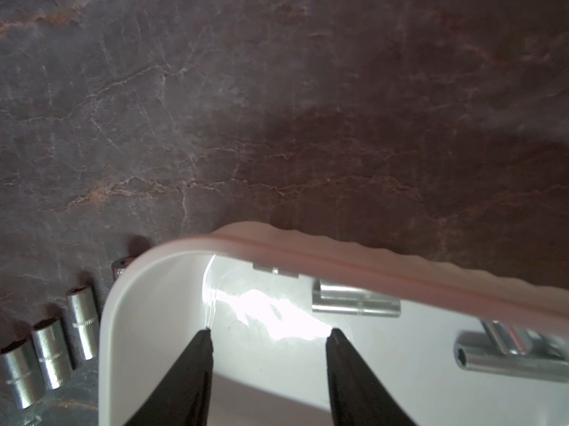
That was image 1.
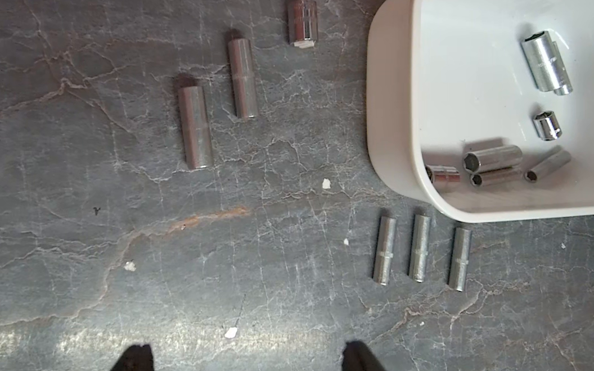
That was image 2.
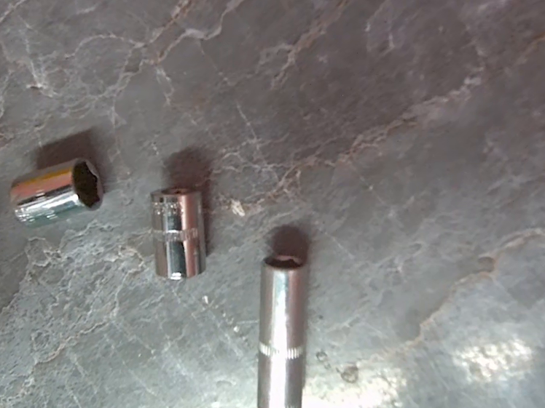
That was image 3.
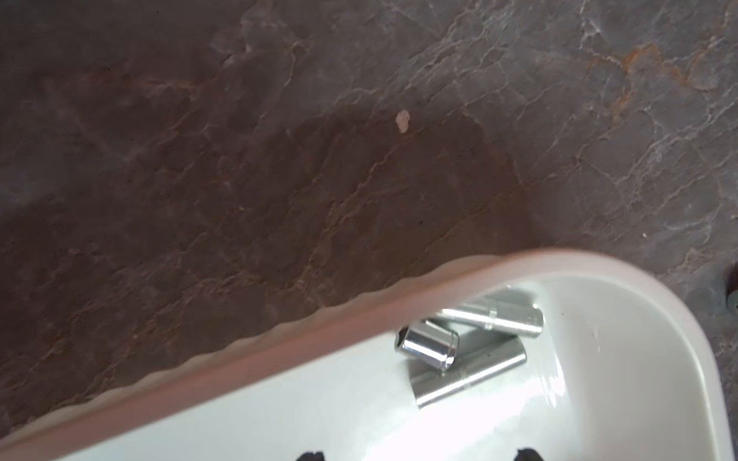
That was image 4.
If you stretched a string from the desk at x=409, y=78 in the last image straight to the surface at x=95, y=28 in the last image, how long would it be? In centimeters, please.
10.3 centimetres

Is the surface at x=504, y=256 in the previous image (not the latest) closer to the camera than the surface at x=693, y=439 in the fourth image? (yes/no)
No

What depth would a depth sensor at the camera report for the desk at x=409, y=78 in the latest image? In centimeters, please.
13.9 centimetres

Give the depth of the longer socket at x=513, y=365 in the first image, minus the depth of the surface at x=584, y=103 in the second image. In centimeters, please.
-22.9 centimetres

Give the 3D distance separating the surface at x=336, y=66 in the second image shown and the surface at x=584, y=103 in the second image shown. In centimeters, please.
23.2 centimetres

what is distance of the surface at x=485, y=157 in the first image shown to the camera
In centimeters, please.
12.5 centimetres

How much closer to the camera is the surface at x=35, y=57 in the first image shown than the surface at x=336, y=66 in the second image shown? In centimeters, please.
14.4 centimetres

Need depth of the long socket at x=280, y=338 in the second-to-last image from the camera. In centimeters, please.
15.5 centimetres

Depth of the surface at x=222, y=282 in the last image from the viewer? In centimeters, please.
14.5 centimetres

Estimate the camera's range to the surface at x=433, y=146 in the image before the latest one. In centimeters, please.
15.2 centimetres

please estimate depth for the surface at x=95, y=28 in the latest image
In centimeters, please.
13.8 centimetres

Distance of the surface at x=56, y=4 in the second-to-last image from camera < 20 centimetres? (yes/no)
Yes

